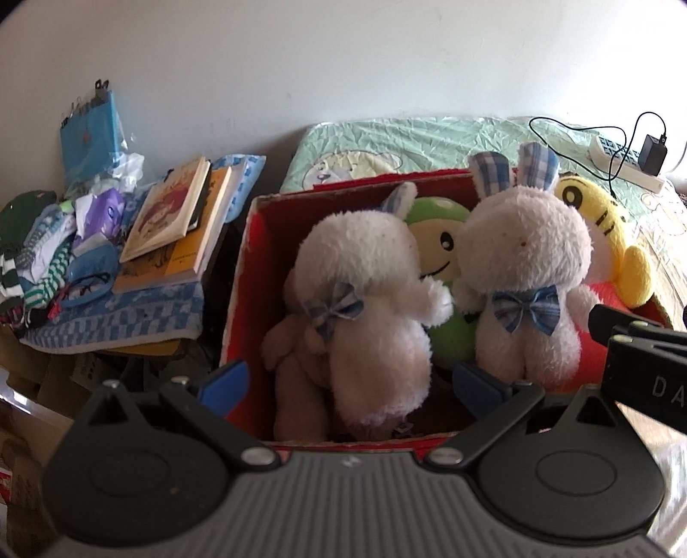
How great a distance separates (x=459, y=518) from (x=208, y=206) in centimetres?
52.4

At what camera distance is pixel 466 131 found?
51.3 cm

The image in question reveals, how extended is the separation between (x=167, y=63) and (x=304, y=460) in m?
0.726

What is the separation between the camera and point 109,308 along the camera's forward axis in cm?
39.2

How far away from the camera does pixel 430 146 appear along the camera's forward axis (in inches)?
19.39

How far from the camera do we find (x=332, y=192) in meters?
0.244

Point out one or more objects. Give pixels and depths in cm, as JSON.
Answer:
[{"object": "green plush", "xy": [437, 231], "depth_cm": 21.1}, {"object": "red cardboard box", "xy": [238, 274], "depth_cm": 20.1}, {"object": "brown bear", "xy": [296, 365], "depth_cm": 21.2}, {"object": "yellow tiger", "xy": [601, 214], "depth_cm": 16.1}]

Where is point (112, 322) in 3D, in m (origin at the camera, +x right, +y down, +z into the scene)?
(-0.364, 0.057, 0.378)

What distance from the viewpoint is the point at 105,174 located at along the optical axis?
533 mm

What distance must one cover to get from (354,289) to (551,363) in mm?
120

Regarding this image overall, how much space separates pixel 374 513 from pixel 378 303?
0.398 feet

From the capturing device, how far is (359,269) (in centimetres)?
16.3

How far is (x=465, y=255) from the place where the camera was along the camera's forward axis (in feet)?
0.544

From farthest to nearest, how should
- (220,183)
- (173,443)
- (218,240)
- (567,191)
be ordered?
1. (220,183)
2. (218,240)
3. (567,191)
4. (173,443)

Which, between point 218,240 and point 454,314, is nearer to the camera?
point 454,314

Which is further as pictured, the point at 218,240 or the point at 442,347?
the point at 218,240

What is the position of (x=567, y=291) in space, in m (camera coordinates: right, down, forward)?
(0.120, 0.004, 0.152)

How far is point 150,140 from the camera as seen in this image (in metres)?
0.592
